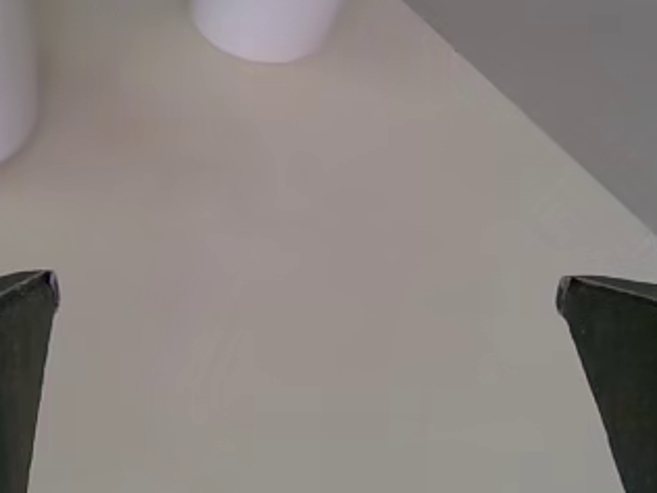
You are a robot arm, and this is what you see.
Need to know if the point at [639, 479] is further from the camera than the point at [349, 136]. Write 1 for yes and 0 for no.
0
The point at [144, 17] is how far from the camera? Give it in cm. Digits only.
41.2
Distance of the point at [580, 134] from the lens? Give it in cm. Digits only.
46.7
